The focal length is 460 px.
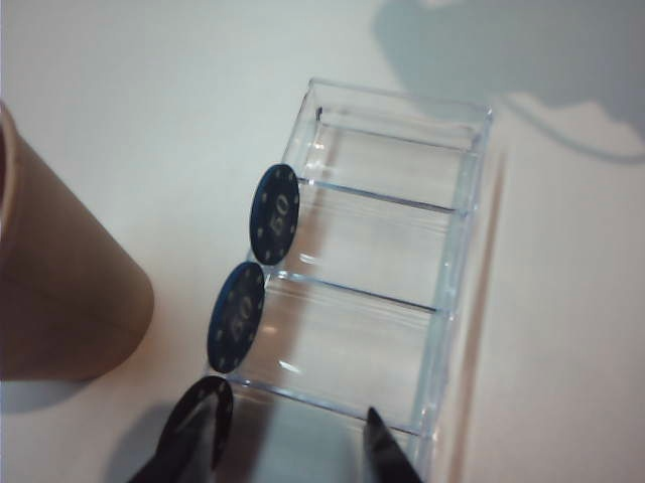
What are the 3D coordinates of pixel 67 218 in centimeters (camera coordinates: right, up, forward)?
(-6.9, 0.6, 12.0)

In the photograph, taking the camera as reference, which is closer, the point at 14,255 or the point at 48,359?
the point at 14,255

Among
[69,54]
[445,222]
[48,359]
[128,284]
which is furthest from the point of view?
[69,54]

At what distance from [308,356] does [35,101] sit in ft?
0.62

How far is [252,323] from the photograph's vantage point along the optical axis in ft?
0.55

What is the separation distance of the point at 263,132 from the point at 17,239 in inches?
5.11

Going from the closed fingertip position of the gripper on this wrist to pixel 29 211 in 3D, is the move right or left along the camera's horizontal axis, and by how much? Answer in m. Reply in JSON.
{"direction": "left", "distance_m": 0.058}

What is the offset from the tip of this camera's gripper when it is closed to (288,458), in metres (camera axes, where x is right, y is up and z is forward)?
(-0.005, -0.036, 0.062)

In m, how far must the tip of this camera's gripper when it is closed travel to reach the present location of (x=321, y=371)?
0.07

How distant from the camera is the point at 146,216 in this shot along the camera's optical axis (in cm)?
19.9

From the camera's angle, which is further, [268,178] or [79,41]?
[79,41]

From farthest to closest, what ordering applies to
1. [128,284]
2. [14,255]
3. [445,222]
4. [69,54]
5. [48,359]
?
[69,54], [445,222], [128,284], [48,359], [14,255]

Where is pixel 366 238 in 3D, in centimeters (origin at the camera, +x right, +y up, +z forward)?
(1.4, 0.2, 18.7)

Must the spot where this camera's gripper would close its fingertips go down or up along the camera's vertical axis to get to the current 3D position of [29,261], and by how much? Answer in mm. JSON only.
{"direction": "up", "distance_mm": 34}

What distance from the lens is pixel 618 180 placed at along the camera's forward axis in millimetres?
190

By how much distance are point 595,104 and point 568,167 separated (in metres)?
0.04

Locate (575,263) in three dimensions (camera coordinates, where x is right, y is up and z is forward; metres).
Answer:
(0.094, -0.008, 0.177)

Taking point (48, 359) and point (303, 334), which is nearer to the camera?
point (48, 359)

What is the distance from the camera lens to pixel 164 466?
77 mm

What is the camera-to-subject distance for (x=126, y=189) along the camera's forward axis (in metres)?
0.20

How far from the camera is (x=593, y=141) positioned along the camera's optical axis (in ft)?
0.65

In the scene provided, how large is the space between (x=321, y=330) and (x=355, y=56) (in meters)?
0.14

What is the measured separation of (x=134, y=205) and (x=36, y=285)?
0.10m

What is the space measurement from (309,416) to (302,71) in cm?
15.8

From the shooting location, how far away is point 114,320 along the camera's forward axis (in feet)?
0.50

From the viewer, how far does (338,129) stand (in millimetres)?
209

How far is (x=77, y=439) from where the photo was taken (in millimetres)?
165
